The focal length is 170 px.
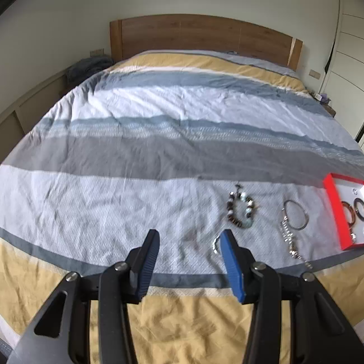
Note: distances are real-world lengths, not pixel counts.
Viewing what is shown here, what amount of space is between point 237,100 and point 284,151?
0.354m

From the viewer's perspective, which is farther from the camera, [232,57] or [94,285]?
[232,57]

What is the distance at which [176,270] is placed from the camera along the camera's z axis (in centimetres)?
23.2

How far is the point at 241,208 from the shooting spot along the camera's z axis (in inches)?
11.95

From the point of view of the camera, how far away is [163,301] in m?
0.199

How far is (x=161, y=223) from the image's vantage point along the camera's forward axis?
28.0 cm

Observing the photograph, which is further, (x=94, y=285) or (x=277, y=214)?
(x=277, y=214)

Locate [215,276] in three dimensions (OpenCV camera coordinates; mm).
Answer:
(49, 141, 225)

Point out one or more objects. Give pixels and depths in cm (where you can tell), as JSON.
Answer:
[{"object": "wooden headboard", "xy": [207, 36]}, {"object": "small silver bracelet", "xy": [215, 243]}, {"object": "chain", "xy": [290, 240]}, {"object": "beaded bracelet", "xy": [232, 215]}, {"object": "striped duvet", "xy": [164, 156], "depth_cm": 39.3}, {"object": "silver bangle", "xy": [288, 203]}]

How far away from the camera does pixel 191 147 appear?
0.418 metres

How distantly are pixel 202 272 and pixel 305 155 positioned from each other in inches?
18.38

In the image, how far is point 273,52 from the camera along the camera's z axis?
3.770ft

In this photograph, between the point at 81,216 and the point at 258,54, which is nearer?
the point at 81,216

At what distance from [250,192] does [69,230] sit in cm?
35.7

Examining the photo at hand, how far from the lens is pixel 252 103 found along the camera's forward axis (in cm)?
66.2

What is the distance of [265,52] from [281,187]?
1.636 meters

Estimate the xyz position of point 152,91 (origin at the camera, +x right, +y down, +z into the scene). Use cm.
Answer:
(-13.1, -40.2, 67.9)

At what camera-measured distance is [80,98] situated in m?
0.647
